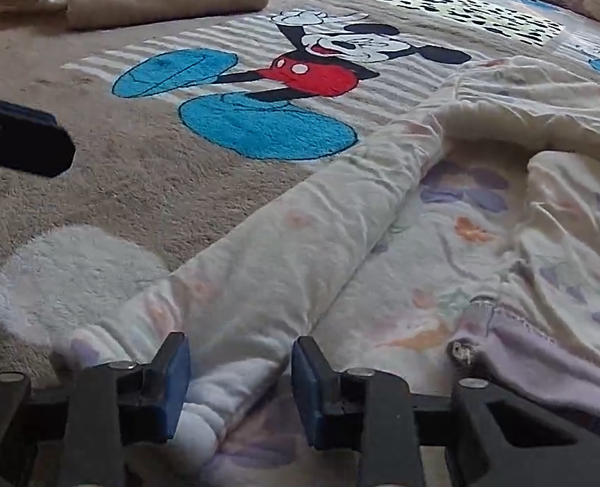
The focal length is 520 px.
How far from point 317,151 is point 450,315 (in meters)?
0.145

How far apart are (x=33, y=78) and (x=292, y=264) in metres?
0.327

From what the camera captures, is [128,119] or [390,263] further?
[128,119]

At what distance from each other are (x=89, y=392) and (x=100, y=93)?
0.314m

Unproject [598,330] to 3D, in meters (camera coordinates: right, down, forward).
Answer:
(0.101, 0.030, 0.152)

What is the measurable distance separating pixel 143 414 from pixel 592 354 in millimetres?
131

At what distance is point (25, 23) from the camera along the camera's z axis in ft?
1.727

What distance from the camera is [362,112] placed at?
1.120 feet

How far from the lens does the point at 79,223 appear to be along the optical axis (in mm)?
224

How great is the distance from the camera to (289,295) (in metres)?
0.171

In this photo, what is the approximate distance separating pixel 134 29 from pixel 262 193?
0.364 metres

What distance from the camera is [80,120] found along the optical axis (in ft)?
1.006

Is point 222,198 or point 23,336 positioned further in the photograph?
point 222,198

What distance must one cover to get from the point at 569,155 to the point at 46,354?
0.245m

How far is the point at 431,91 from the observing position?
39.6 centimetres

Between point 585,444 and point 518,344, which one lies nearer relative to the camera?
point 585,444

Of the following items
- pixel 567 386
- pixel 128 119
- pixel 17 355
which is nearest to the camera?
pixel 567 386

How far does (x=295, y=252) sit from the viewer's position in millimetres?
186

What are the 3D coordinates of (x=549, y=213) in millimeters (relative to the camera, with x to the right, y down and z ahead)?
(104, -12, 198)

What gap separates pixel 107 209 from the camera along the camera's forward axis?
0.766 ft

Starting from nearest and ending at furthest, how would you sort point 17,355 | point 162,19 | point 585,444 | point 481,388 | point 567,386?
point 585,444, point 481,388, point 567,386, point 17,355, point 162,19

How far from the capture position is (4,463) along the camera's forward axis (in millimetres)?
62

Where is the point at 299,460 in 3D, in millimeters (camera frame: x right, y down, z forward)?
(1, 59, 133)
